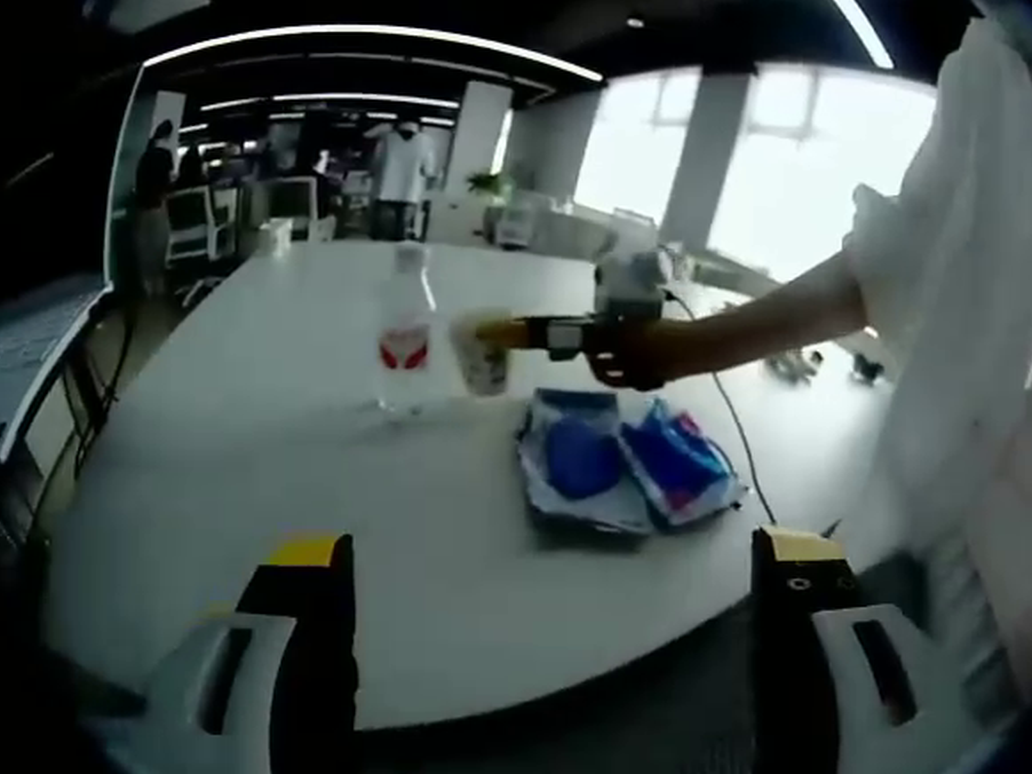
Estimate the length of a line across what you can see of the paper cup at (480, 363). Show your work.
Real size ≈ 8.7 cm
Opposite edges: (480, 311), (480, 394)
Apparent size = 394 − 311 = 83 px
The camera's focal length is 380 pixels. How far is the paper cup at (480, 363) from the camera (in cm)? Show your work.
Depth = focal length × real size / apparent size = 380 × 8.7 / 83 = 39.8 cm
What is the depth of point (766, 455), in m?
0.467
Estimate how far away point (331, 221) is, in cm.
236.5
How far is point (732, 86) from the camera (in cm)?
218.6
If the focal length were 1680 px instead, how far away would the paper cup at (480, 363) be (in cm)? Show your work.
Depth = focal length × real size / apparent size = 1680 × 8.7 / 83 = 176.1 cm
